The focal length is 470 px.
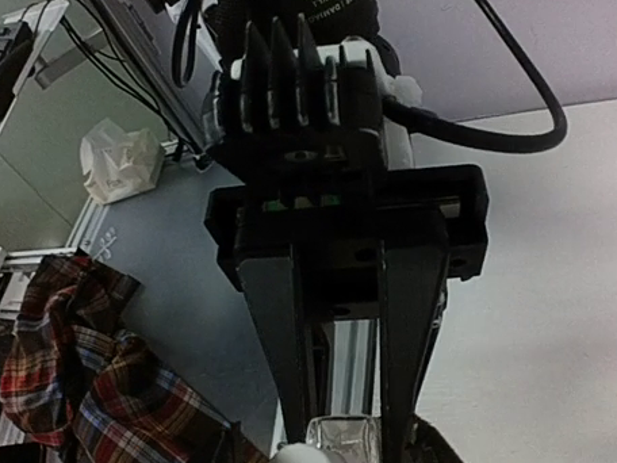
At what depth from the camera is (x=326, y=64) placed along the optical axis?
8.2cm

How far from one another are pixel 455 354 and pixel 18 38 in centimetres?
62.4

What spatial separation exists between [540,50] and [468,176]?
19.70 inches

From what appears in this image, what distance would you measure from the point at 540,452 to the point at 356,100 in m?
0.398

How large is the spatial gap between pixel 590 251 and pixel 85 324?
2.003 ft

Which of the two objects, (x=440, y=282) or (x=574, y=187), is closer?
(x=440, y=282)

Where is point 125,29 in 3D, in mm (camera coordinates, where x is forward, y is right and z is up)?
(577, -260, 280)

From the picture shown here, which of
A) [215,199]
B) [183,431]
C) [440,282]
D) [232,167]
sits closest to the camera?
[232,167]

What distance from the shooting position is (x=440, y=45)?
1.818 feet

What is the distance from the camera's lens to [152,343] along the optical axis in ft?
1.907

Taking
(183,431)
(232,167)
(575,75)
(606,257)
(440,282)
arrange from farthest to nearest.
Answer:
(575,75)
(183,431)
(606,257)
(440,282)
(232,167)

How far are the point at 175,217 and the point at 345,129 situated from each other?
669mm

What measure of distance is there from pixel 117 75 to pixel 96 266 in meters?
0.299

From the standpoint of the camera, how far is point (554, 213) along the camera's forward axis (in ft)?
1.579

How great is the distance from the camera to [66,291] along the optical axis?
0.557 metres

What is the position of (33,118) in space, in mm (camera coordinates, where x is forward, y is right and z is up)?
(1256, -864, 342)

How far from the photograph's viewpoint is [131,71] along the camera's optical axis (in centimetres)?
63.9

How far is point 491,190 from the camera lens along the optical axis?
533 mm

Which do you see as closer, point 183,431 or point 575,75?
point 183,431

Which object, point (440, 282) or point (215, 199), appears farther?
point (215, 199)

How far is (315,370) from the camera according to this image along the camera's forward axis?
14.7 cm

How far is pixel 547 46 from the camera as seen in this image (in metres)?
0.521

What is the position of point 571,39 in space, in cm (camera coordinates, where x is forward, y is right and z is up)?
(50.6, 34.3, 24.7)
